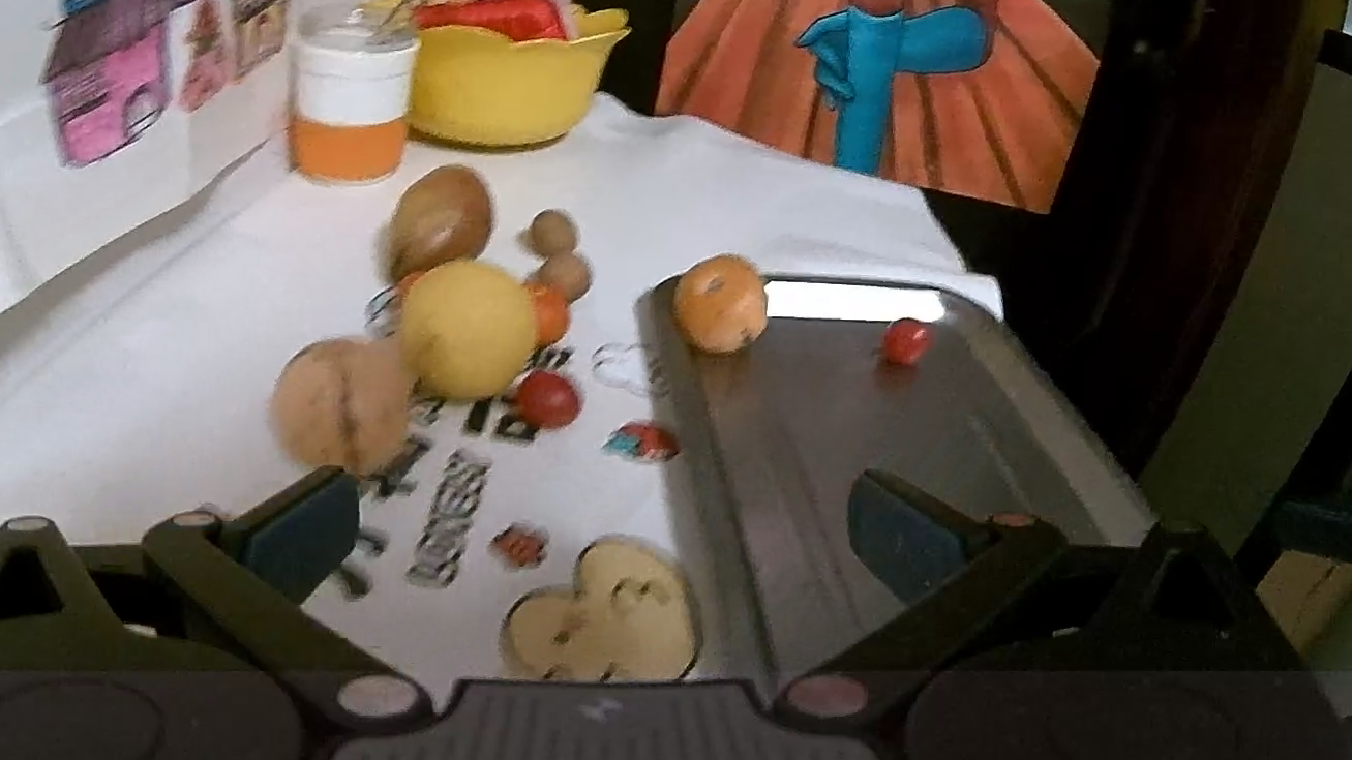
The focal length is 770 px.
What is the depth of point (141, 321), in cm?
31.3
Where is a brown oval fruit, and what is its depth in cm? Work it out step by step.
Position in the image: (719, 305)
Edge pixels: (706, 261), (736, 351)
Size in pixels = √((736 - 706)² + (351 - 261)²) = 95 px
Real size ≈ 4.6 cm
Depth = focal length · real size / size in pixels = 770 · 4.6 / 95 = 37.3 cm
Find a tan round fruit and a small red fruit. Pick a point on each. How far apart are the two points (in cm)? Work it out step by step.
Tan round fruit: pixel (467, 320), depth ≈ 28.9 cm
Small red fruit: pixel (546, 399), depth ≈ 30.0 cm
Difference across the image ≈ 4.3 cm
Depth difference = 30.0 - 28.9 = 1.1 cm
Distance = √(difference across the image² + depth difference²) = √(4.3² + 1.1²) = 4.4 cm
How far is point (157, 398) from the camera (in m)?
0.273
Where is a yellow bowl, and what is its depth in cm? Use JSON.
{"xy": [489, 91], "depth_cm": 53.1}
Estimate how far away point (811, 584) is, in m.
0.249
